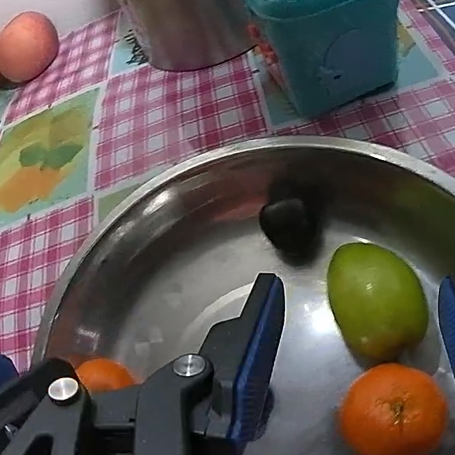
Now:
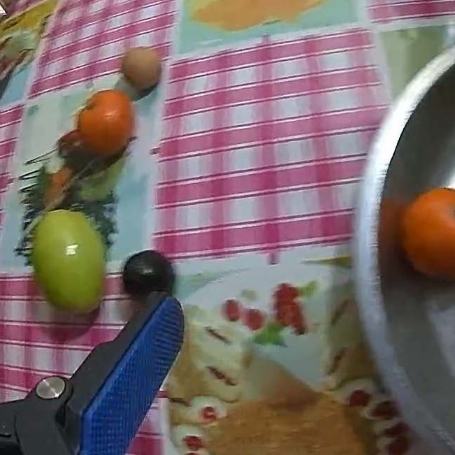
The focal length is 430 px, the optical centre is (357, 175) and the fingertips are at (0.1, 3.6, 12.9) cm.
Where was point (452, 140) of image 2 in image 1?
[139, 298]
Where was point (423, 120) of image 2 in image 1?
[85, 290]
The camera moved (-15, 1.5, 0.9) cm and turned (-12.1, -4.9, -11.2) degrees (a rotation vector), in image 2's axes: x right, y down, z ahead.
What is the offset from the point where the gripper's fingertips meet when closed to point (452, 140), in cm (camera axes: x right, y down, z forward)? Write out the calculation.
Same point in image 1: (139, 298)
Lens distortion: too large to triangulate
Estimated depth: about 19.3 cm
Right of the camera = (x - centre x) * depth / focal length = (452 - 357) * 19.3 / 430 = 4.3 cm
Down from the camera = (y - centre y) * depth / focal length = (140 - 175) * 19.3 / 430 = -1.6 cm
From the fingertips = (right, down, depth) - fingertips = (4.3, -1.6, 19.3) - (0.1, 3.6, 12.9) = (4.2, -5.2, 6.4) cm
Between the fingers? no
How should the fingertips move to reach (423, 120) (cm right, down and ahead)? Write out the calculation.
Same point in image 1: (85, 290)
Lens distortion: too large to triangulate
Estimated depth: about 17.9 cm
Right of the camera = (x - centre x) * depth / focal length = (423 - 357) * 17.9 / 430 = 2.7 cm
Down from the camera = (y - centre y) * depth / focal length = (120 - 175) * 17.9 / 430 = -2.3 cm
From the fingertips = (right, down, depth) - fingertips = (2.7, -2.3, 17.9) - (0.1, 3.6, 12.9) = (2.6, -5.9, 5.0) cm
Between the fingers? no
